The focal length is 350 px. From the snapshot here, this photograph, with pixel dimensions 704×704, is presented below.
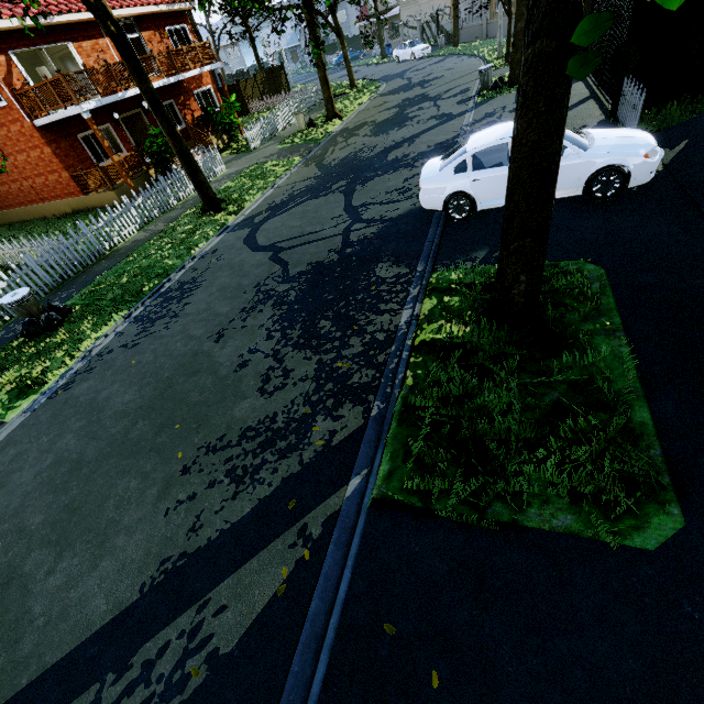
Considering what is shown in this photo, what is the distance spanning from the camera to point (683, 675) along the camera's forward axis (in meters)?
2.41

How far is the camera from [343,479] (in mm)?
4199

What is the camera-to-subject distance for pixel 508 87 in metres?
15.9

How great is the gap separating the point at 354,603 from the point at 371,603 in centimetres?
16

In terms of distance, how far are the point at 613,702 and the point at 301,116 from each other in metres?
23.5

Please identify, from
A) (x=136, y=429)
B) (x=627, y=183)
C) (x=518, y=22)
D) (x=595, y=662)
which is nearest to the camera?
(x=595, y=662)

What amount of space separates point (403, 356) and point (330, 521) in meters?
2.54

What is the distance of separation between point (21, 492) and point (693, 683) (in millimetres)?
7761

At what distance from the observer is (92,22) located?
16406 millimetres

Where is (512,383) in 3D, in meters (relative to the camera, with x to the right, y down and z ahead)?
(1.92, 0.38, 4.21)

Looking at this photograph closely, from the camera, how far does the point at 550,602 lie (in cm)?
287

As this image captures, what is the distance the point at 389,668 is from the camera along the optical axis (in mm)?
2857

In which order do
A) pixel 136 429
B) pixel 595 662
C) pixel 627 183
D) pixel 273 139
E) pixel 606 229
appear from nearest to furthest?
pixel 595 662, pixel 136 429, pixel 606 229, pixel 627 183, pixel 273 139

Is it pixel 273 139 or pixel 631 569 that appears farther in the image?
pixel 273 139

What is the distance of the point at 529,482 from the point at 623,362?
205 cm

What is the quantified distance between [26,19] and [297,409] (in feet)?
65.8

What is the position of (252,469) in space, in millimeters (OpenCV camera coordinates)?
(-1294, 1522, 4574)

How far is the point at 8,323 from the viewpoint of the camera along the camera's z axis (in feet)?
31.8

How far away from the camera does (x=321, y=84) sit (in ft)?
63.7

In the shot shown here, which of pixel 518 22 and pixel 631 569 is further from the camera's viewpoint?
pixel 518 22

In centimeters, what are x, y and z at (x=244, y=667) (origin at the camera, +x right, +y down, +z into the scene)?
(-95, 279, 311)

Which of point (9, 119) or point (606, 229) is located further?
point (9, 119)

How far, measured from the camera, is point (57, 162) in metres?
15.5
